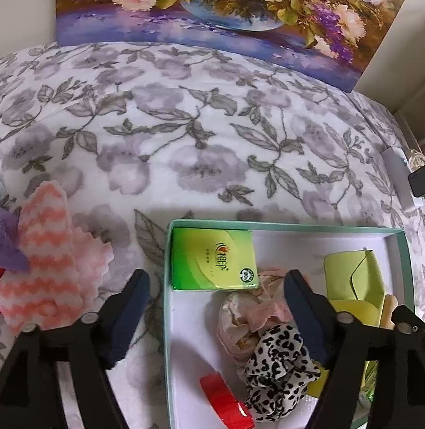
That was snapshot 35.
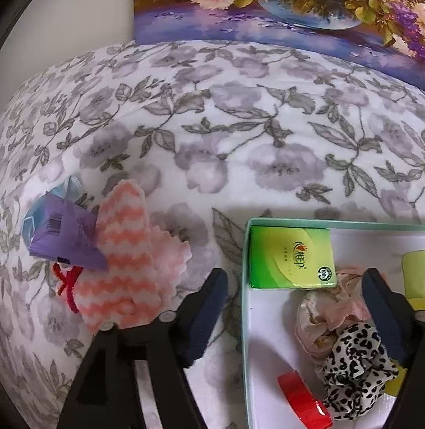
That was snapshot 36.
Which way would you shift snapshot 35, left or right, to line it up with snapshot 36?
right
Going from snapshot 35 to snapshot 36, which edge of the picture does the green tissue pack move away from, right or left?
left
